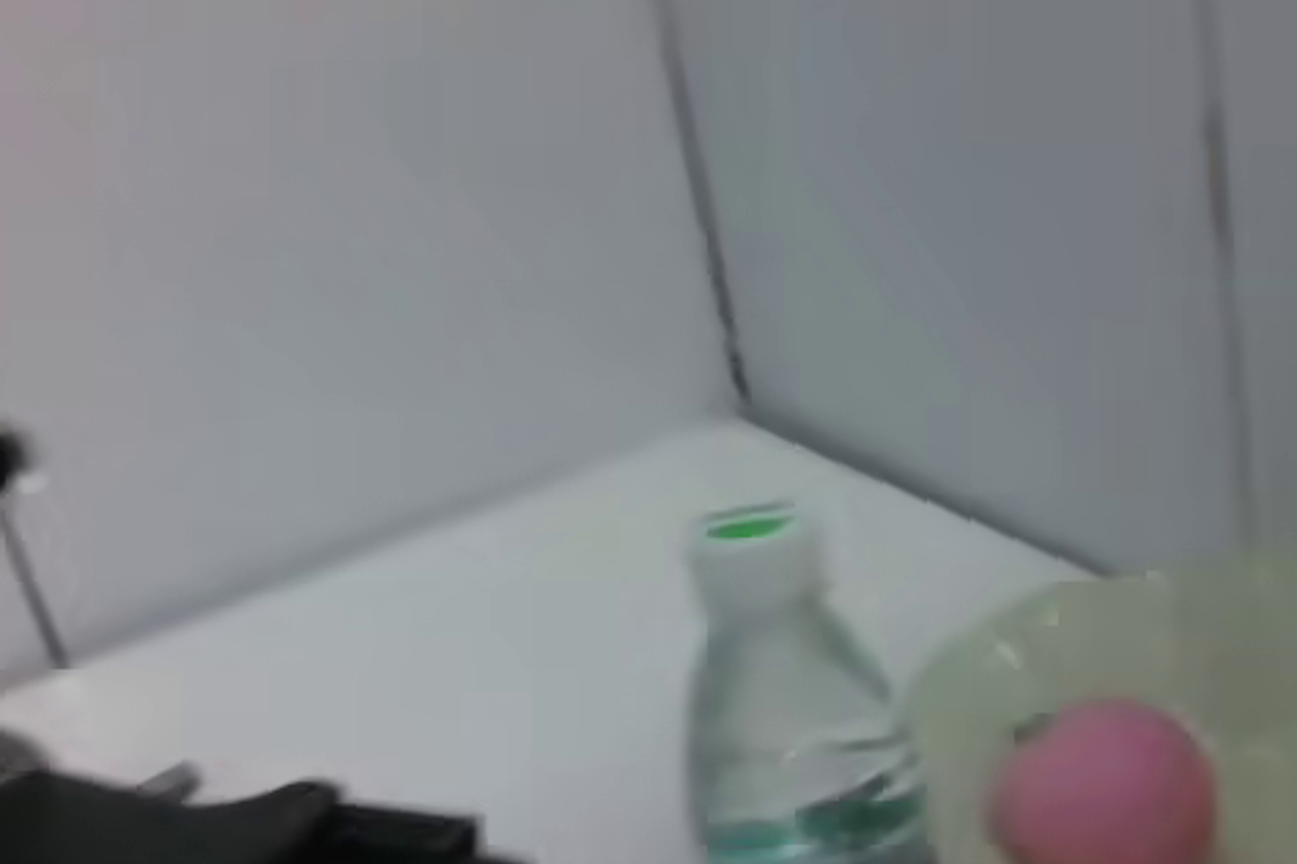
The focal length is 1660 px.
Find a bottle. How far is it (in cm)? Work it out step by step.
Position in the image: (799, 752)
Opposite edges: (698, 829), (920, 792)
Size in the image = √((920 - 698)² + (829 - 792)²) = 225 px
Actual size ≈ 5.5 cm
Depth = focal length × actual size / size in the image = 1660 × 5.5 / 225 = 40.6 cm
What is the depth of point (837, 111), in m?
0.77
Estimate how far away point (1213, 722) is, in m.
0.57
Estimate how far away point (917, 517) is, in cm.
79.4
